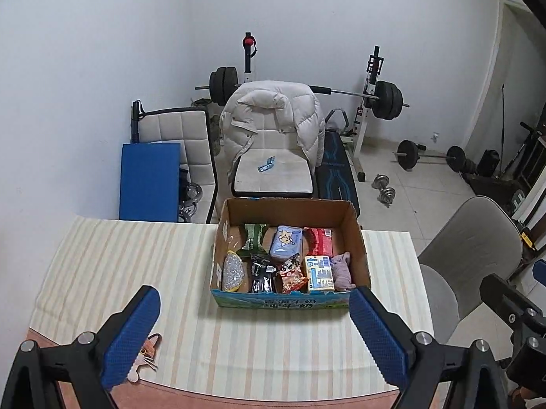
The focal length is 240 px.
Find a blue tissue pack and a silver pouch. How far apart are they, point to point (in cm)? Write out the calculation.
Blue tissue pack: pixel (285, 241), depth ≈ 60.1 cm
Silver pouch: pixel (233, 273), depth ≈ 54.2 cm
Offset in the image plane ≈ 14.3 cm
Depth offset = 60.1 - 54.2 = 5.9 cm
Distance = √(offset in the image plane² + depth offset²) = √(14.3² + 5.9²) = 15.5 cm
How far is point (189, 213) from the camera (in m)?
1.098
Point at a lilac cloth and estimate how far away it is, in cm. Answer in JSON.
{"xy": [342, 271], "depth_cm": 52.1}
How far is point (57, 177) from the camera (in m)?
0.601
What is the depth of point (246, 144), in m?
1.375
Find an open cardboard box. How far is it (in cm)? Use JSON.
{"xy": [363, 262], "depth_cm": 48.3}
